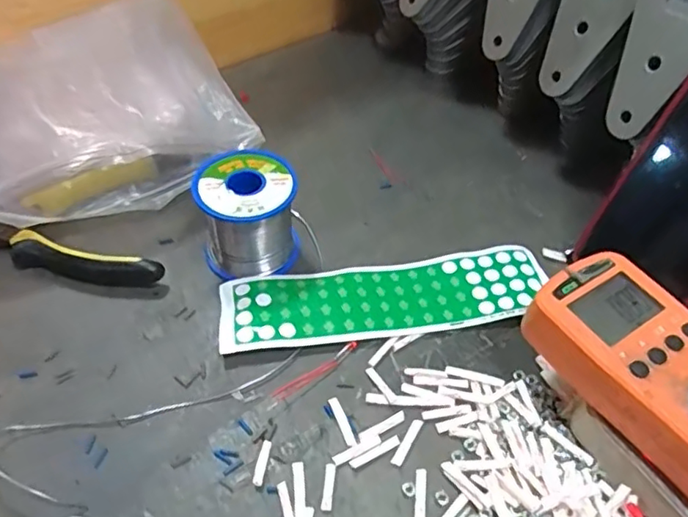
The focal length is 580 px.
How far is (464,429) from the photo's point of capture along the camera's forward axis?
0.327m

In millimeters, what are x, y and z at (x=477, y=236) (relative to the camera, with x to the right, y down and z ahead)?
(100, -16, 436)

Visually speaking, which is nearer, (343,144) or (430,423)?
(430,423)

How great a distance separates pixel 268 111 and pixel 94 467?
0.345 meters

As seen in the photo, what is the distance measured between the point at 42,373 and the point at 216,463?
0.123m

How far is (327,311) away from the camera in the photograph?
374 mm

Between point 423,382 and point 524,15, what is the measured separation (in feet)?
0.998

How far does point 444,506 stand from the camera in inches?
11.80

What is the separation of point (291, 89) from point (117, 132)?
21.5cm

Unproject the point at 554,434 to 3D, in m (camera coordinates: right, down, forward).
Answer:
(0.114, 0.095, 0.316)

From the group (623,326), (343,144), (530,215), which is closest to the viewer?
(623,326)

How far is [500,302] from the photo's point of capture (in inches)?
15.08

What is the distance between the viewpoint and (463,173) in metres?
0.466

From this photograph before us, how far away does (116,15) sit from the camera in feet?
1.452

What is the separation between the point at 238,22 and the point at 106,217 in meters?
0.254

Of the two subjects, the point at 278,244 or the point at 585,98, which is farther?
the point at 585,98

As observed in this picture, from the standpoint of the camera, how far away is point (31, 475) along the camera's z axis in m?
0.303

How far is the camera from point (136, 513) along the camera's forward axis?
295mm

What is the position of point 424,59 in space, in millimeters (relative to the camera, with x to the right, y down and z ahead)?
(80, -198, 577)

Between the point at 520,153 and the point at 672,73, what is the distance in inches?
5.61

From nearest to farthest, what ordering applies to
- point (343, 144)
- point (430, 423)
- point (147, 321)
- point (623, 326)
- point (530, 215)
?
point (623, 326) < point (430, 423) < point (147, 321) < point (530, 215) < point (343, 144)

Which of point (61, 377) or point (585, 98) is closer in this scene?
point (61, 377)

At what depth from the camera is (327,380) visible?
0.349 m
